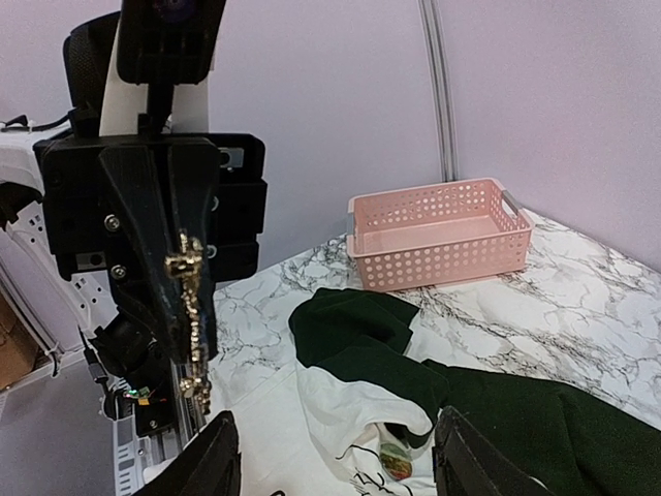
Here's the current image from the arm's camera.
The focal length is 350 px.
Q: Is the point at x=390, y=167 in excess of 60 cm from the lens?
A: Yes
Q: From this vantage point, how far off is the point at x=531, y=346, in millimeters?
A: 395 mm
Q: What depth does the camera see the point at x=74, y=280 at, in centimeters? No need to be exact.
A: 37 cm
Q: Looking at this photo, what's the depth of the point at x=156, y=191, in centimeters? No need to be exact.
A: 10 cm
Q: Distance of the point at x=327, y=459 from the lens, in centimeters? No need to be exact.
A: 33 cm
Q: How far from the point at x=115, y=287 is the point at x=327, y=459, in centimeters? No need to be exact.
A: 31 cm
